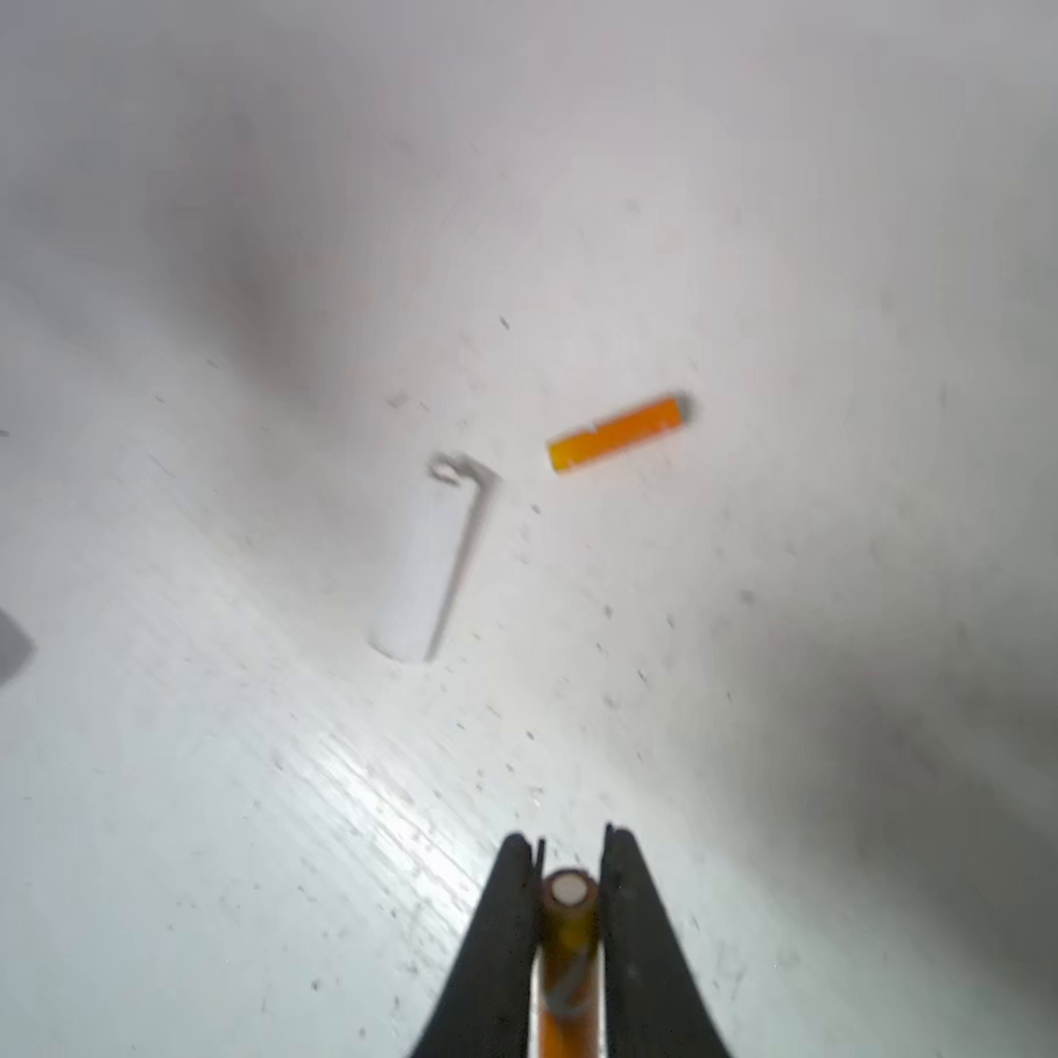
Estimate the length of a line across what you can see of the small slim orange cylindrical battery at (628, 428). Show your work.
Physical size: about 4.3 cm
Opposite edges: (550, 459), (682, 408)
Size in the image = sqrt((682 - 550)^2 + (459 - 408)^2) = 142 px
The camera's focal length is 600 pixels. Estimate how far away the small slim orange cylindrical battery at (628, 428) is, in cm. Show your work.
Depth = focal length * physical size / size in the image = 600 * 4.3 / 142 = 18.2 cm
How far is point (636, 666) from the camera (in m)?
0.176
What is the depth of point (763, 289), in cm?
19.2
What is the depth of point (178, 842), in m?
0.201
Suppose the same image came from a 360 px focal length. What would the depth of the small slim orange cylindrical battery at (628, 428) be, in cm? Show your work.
Depth = focal length * physical size / size in the image = 360 * 4.3 / 142 = 10.9 cm
